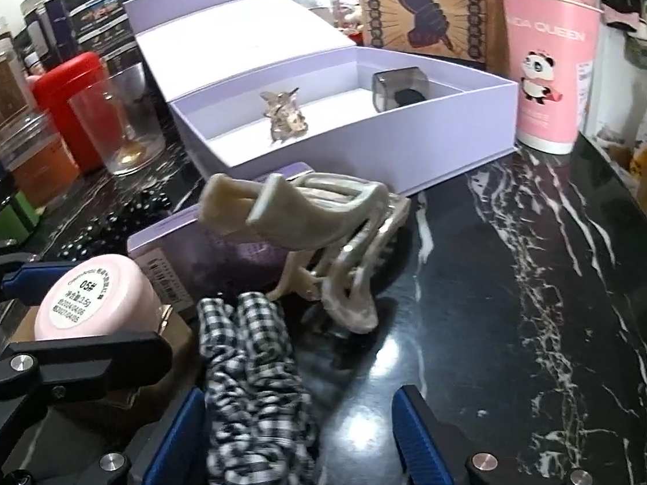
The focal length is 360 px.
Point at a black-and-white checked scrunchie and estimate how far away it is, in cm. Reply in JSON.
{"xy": [263, 434], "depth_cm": 10.2}
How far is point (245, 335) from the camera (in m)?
0.135
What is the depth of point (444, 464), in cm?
7.2
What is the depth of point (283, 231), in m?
0.097
